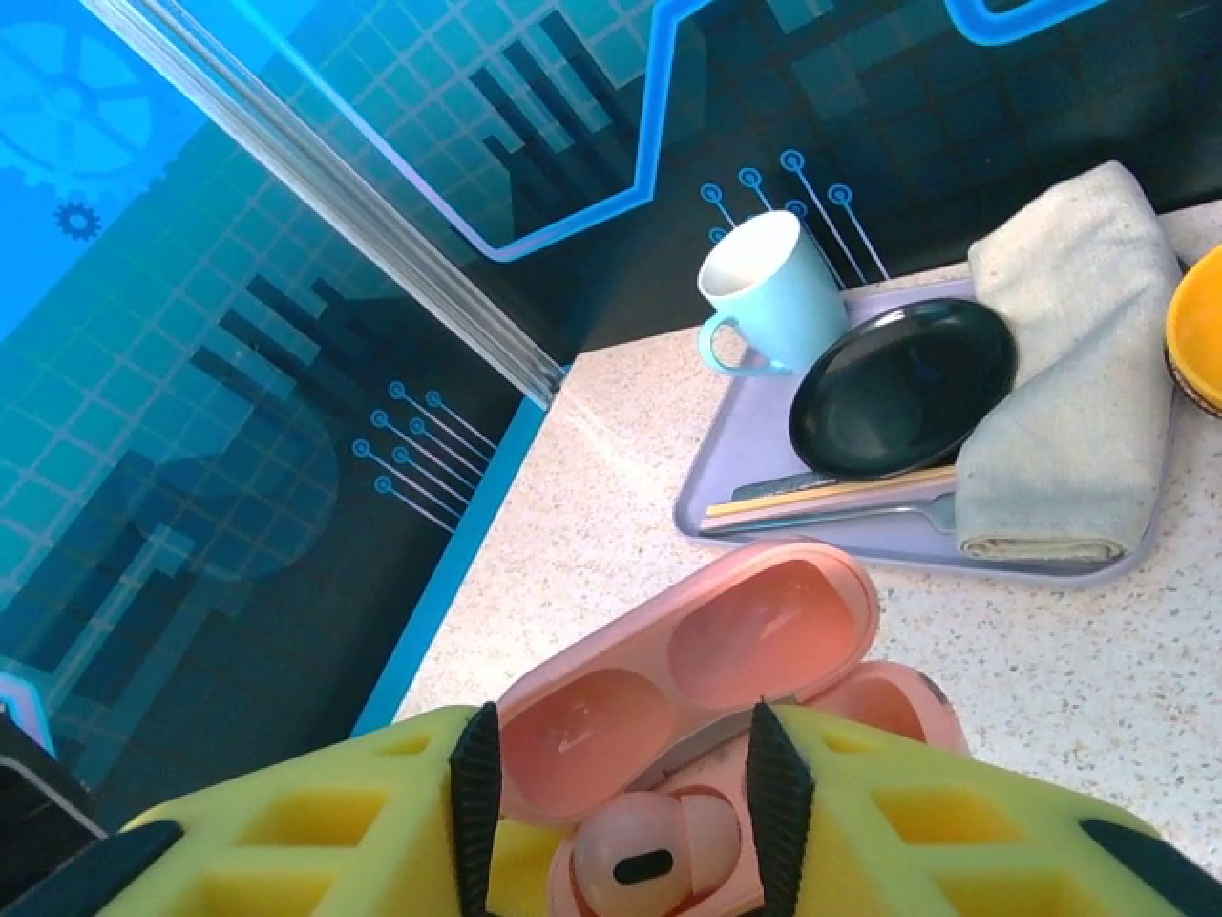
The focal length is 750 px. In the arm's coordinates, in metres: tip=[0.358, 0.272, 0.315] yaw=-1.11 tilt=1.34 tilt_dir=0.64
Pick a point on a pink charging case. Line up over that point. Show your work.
Pink charging case: pixel (764, 650)
Where the gripper would land: (692, 785)
Offset right in the picture ≈ 0.015 m
Offset up in the picture ≈ 0.014 m
Picture right, in the arm's axes = (cos(yaw), sin(yaw)) = (cos(-1.11), sin(-1.11)) = (0.445, -0.896)
Picture up, in the arm's axes = (-sin(yaw), cos(yaw)) = (0.896, 0.445)
Move = offset right · picture right + offset up · picture up = 0.015 · (0.445, -0.896) + 0.014 · (0.896, 0.445) = (0.019, -0.007) m
New position = tip + move = (0.358, 0.272) + (0.019, -0.007) = (0.377, 0.265) m
Length of the move = √(0.019² + (-0.007)²) = 0.02025 m
Lined up before the move (within 0.02 m)? 0.02025 ≥ 0.02, so no
